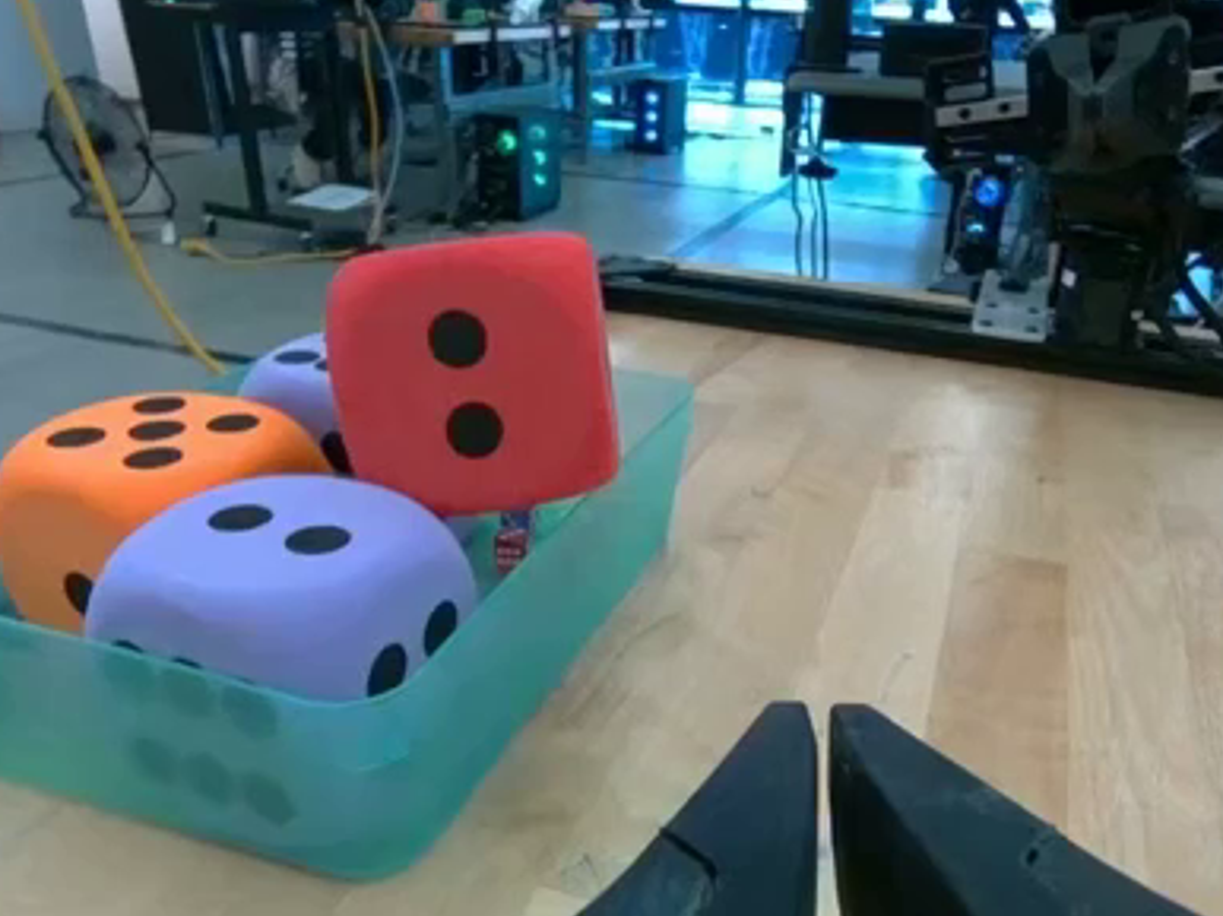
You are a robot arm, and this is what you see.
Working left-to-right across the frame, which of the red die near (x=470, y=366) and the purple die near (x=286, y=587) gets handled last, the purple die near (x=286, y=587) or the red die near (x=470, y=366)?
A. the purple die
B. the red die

B

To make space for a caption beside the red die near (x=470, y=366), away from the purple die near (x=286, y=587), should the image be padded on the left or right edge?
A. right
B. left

A

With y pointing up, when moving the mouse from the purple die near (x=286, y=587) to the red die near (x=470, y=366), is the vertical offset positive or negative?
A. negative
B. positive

B

